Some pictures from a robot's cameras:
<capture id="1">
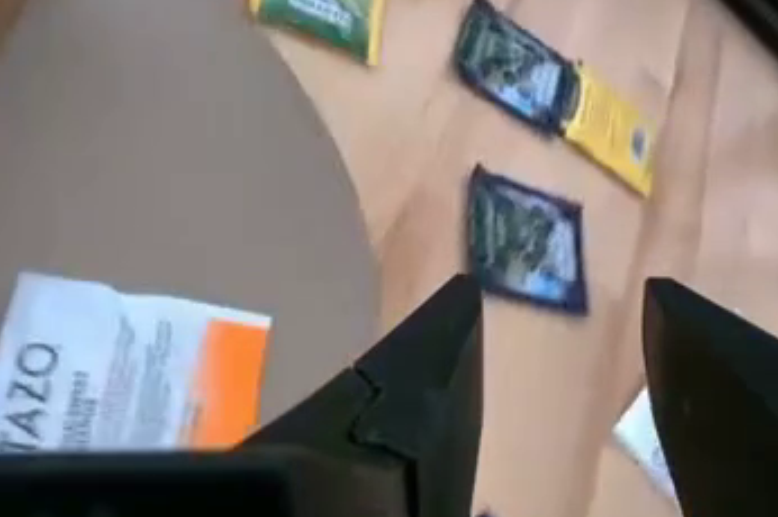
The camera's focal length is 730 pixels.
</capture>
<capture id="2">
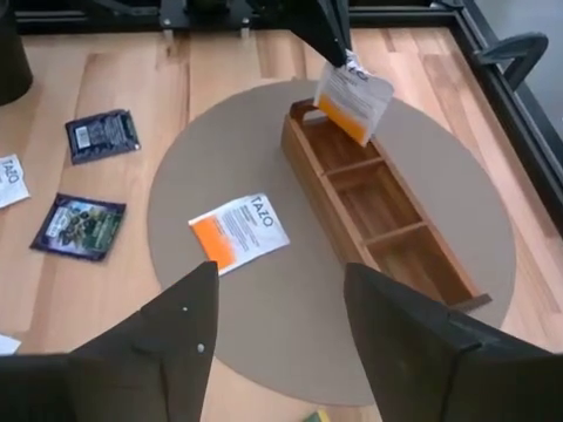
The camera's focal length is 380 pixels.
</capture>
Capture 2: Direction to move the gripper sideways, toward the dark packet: left.
